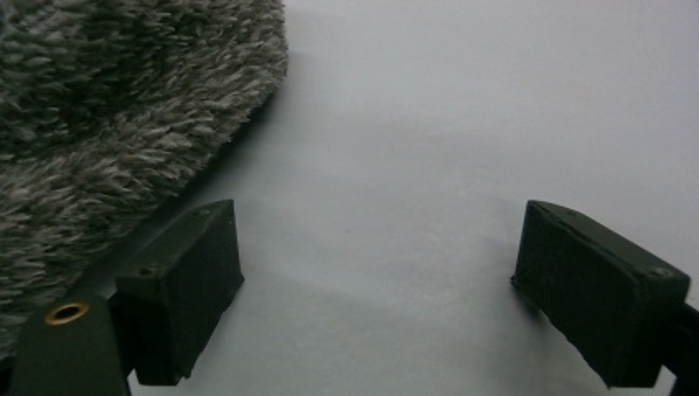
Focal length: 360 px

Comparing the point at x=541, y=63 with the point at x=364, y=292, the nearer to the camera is the point at x=364, y=292.
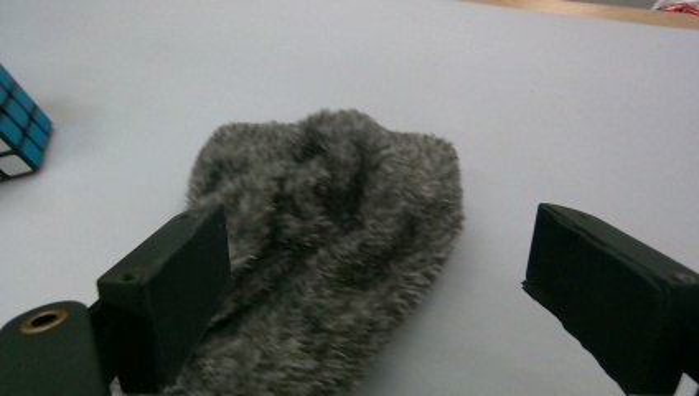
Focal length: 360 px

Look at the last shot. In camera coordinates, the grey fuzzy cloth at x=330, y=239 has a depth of 0.145 meters.
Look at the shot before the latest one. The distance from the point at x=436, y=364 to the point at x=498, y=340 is 0.021 meters.
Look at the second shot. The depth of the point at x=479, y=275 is 0.179 meters.
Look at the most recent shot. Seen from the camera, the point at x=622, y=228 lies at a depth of 0.190 meters.
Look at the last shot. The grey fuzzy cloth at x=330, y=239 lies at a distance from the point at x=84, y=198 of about 0.186 meters.
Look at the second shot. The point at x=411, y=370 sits 0.154 meters from the camera.
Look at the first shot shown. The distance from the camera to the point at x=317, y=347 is 0.113 meters.
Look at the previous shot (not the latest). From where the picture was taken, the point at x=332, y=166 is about 0.143 meters away.
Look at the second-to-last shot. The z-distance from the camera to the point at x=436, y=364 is 0.110 meters.
